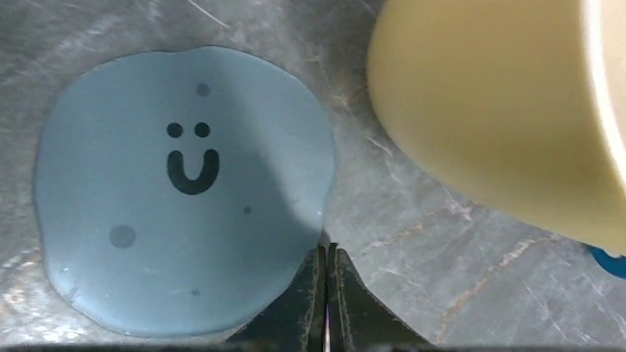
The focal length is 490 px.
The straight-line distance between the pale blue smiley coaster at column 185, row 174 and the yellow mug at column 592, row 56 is 0.111 m.
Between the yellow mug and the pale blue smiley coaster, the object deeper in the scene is the pale blue smiley coaster.
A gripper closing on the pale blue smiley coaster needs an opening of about 0.083 m.
